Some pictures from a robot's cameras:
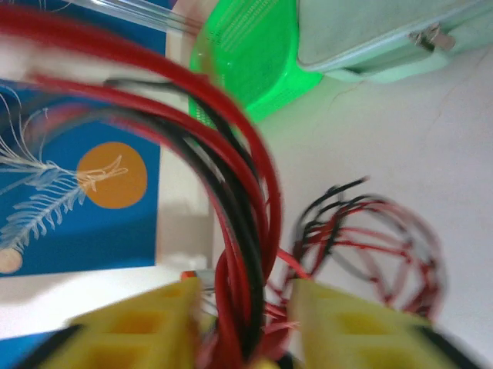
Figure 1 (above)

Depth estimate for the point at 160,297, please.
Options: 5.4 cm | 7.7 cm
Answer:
7.7 cm
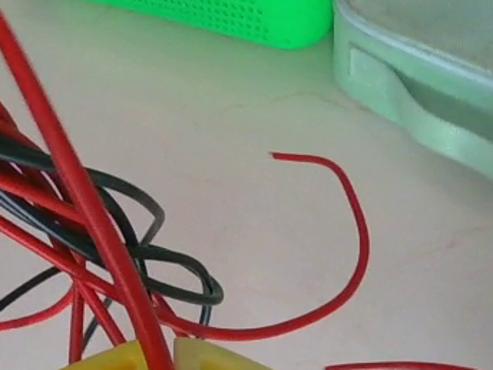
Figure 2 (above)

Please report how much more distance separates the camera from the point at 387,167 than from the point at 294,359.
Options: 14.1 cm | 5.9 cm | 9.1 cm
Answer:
5.9 cm
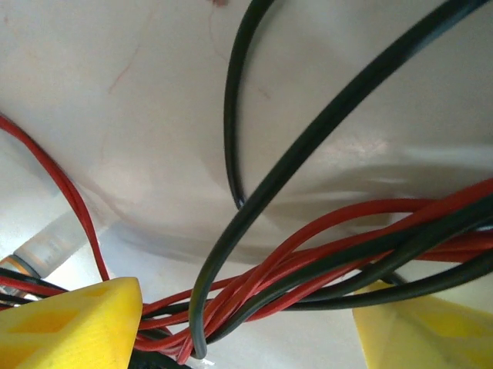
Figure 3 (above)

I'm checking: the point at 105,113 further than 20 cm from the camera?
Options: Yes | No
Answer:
No
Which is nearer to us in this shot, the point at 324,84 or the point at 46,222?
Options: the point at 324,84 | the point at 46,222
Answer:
the point at 324,84
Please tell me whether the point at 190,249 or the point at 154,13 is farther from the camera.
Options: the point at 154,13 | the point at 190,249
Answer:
the point at 190,249
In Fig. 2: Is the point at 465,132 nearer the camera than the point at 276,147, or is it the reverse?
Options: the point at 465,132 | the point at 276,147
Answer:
the point at 465,132
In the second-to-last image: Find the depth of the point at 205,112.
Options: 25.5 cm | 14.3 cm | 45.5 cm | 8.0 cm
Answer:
45.5 cm
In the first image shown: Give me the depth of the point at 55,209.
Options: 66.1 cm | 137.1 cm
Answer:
66.1 cm
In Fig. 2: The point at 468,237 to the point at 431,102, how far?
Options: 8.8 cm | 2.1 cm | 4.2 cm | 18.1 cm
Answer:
8.8 cm
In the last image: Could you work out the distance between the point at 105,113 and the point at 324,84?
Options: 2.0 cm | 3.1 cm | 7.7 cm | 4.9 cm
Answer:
7.7 cm
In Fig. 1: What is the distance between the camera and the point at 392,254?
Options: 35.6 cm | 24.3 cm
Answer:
35.6 cm
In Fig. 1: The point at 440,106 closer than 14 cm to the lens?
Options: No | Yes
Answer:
No
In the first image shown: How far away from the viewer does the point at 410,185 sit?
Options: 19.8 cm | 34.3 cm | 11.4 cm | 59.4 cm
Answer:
34.3 cm
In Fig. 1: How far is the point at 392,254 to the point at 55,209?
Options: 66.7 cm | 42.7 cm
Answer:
66.7 cm
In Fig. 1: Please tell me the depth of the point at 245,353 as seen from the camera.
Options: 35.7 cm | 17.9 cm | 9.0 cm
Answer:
9.0 cm
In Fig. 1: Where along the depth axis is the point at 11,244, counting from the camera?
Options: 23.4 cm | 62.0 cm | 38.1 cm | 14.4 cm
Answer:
62.0 cm
